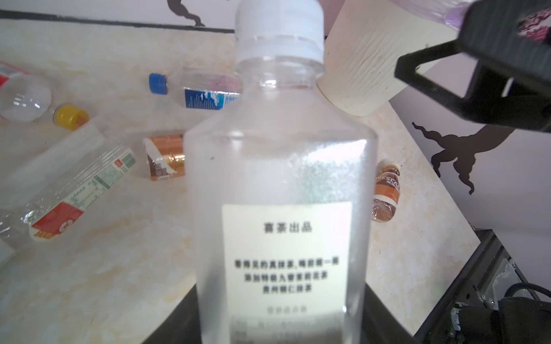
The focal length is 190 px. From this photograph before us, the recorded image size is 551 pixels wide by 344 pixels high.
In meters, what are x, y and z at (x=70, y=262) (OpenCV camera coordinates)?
(-0.240, 0.106, 0.222)

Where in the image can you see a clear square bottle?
(280,166)

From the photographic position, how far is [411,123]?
66.3cm

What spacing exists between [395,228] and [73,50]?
683 mm

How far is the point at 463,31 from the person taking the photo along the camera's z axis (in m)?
0.075

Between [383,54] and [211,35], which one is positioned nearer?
[383,54]

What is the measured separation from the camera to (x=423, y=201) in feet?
1.620

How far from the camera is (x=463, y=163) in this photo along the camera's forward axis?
1.869 ft

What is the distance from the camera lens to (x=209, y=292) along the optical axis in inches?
2.06

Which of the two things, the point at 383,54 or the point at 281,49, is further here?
the point at 383,54

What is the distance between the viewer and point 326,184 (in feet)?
0.146

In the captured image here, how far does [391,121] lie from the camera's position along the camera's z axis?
1.940ft

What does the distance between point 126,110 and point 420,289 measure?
0.623m

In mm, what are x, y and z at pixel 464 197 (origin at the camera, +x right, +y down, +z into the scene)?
(571, 92, 586)

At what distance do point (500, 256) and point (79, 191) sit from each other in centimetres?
88.6

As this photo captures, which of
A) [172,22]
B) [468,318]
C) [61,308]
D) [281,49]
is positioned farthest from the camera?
[172,22]

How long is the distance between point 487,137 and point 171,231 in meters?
0.769

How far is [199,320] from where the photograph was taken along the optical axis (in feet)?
0.214
